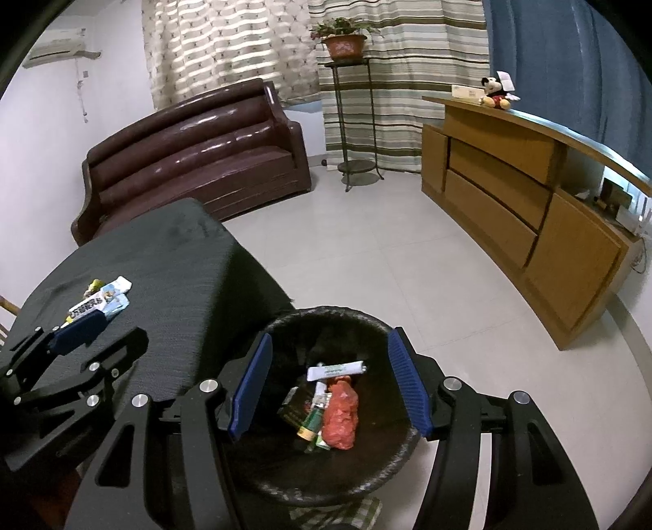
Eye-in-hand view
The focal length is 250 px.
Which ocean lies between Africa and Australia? The Indian Ocean lies between Africa and Australia.
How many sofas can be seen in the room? One
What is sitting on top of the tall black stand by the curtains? A potted plant
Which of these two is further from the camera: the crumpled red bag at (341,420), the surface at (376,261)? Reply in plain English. Probably the surface at (376,261).
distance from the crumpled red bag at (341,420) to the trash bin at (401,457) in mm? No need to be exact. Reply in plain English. Looks like 111 mm.
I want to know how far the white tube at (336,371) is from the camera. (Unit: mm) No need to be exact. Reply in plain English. 336 mm or so.
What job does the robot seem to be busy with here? It seems to be clearing small items off the table into a bin.
